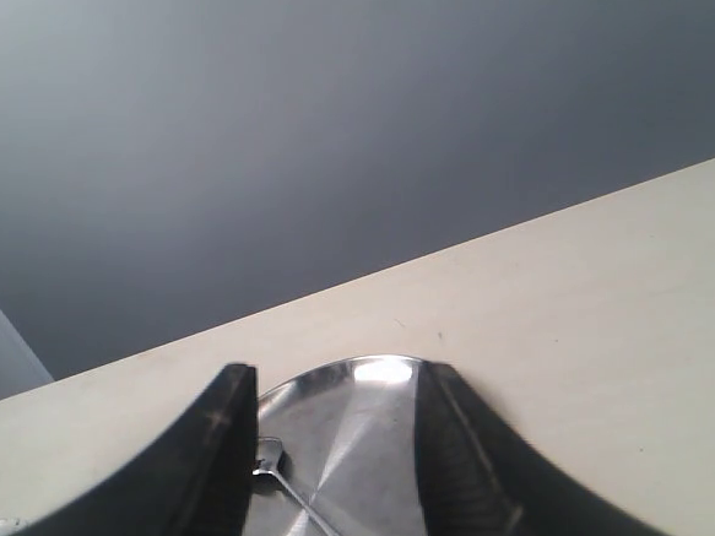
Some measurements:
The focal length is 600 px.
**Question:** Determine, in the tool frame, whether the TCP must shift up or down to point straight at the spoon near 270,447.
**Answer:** down

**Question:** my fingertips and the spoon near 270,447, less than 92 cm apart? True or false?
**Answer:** true

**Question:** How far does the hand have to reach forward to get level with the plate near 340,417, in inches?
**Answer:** roughly 12.7 in

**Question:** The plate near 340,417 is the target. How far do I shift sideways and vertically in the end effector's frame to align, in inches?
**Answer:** right: 0.2 in, down: 9.4 in

